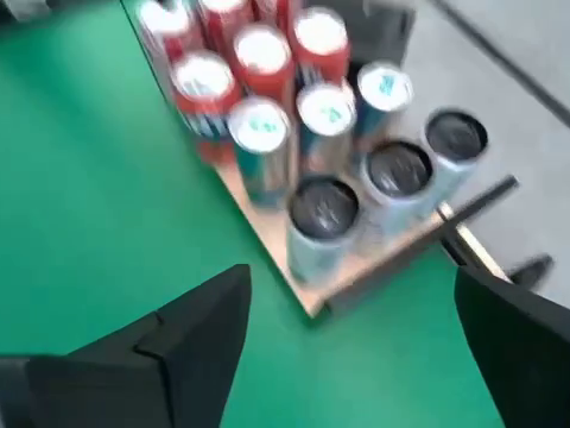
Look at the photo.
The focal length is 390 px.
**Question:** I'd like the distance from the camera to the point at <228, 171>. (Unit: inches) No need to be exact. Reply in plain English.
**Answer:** The point at <228, 171> sits 19 inches from the camera.

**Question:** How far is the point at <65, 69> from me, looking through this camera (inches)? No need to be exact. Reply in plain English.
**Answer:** The image puts the point at <65, 69> at a depth of 23 inches.

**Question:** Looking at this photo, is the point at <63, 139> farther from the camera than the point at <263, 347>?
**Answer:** yes

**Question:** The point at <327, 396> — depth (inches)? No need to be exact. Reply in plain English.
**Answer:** Seen from the camera, the point at <327, 396> lies at a depth of 16 inches.

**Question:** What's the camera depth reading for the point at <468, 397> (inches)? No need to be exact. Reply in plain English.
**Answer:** The distance from the camera to the point at <468, 397> comes out to 16 inches.

